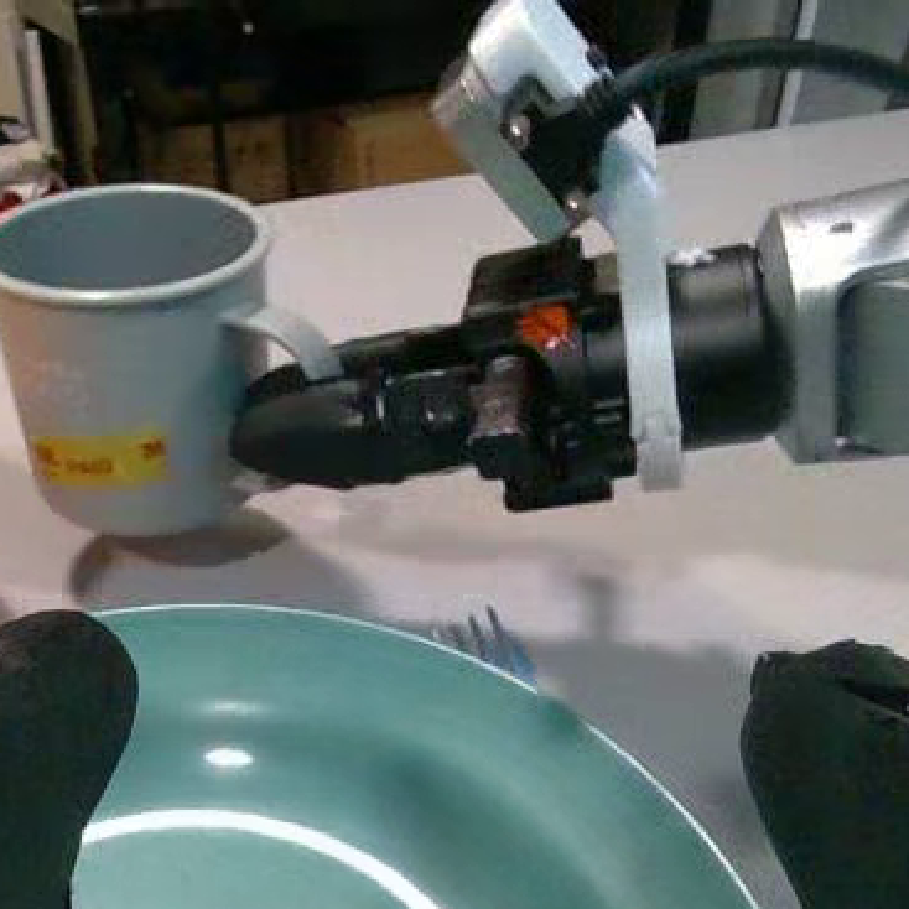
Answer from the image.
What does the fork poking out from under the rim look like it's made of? Shiny metal
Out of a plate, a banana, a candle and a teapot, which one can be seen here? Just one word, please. Plate
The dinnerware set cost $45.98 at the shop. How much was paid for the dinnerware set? The dinnerware set cost $45.98.
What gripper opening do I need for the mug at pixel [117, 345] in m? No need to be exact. 0.07 meters wide.
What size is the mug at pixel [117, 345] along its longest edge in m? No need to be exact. 0.11 meters.
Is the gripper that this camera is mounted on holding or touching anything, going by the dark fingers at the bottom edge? Its left finger overlaps the edge of the green plate, but it's hard to tell whether it is actually gripping it.
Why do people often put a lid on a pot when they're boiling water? A lid keeps the heat in, so the water boils faster and less energy is wasted.
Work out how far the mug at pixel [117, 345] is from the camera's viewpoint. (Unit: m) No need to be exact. Roughly 0.26 meters.
